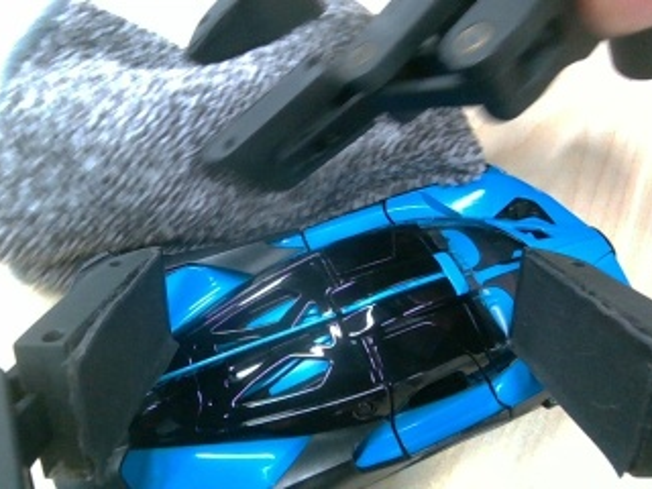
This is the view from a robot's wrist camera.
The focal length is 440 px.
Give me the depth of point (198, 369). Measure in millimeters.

The depth is 83 mm.

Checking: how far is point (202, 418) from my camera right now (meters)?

Around 0.08 m.

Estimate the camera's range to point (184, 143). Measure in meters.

It's 0.11 m away.

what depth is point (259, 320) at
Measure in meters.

It's 0.09 m away.

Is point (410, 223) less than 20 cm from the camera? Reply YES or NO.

YES.

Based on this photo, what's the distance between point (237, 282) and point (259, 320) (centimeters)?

About 1 cm.

